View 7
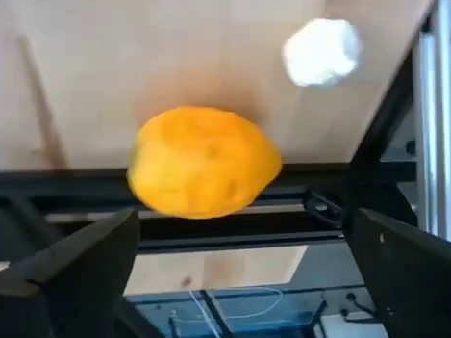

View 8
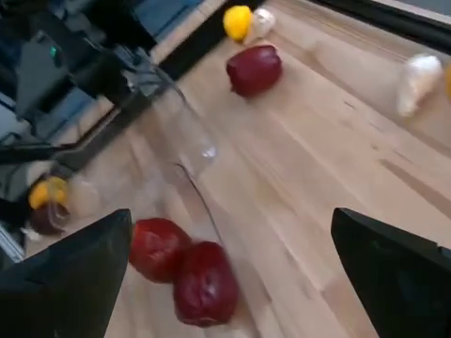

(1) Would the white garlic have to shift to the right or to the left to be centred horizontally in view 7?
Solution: left
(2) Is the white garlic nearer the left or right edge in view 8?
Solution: right
